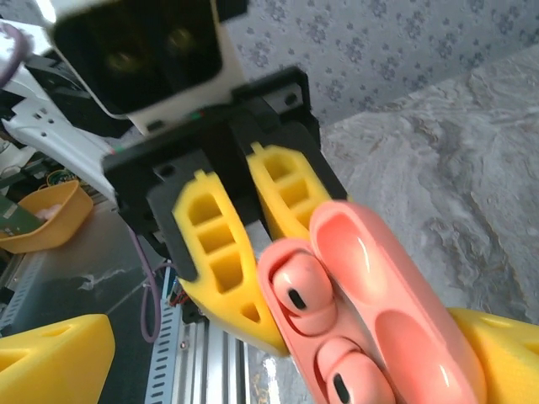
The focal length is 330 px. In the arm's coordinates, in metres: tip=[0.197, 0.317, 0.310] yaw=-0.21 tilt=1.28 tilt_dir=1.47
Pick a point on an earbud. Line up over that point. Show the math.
Earbud: pixel (301, 284)
Spot straight below the gripper: (274, 326)
Gap right in the picture ≈ 0.013 m
Gap up in the picture ≈ 0.004 m
Picture right, in the arm's axes = (cos(yaw), sin(yaw)) = (cos(-0.21), sin(-0.21)) = (0.978, -0.208)
Picture up, in the arm's axes = (-sin(yaw), cos(yaw)) = (0.208, 0.978)
Move = gap right × picture right + gap up × picture up = 0.013 × (0.978, -0.208) + 0.004 × (0.208, 0.978) = (0.014, 0.001) m
Target = tip + move = (0.197, 0.317) + (0.014, 0.001) = (0.211, 0.318) m
Distance to move = √(0.014² + 0.001²) = 0.014 m
Lined up before moving (within 0.02 m)? 0.014 < 0.02, so yes
